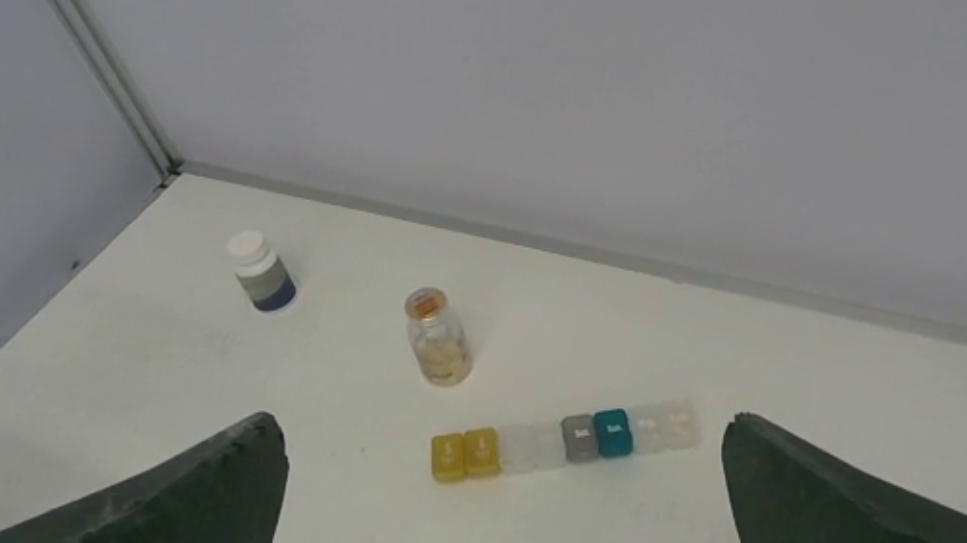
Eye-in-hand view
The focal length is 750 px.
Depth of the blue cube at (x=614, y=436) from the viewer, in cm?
Around 63.8 cm
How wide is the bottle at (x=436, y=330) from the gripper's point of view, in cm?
Around 4.9 cm
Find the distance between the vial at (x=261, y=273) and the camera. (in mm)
Around 783 mm
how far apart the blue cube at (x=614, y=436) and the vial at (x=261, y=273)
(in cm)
Around 40.9 cm
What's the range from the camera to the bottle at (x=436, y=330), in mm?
Around 675 mm
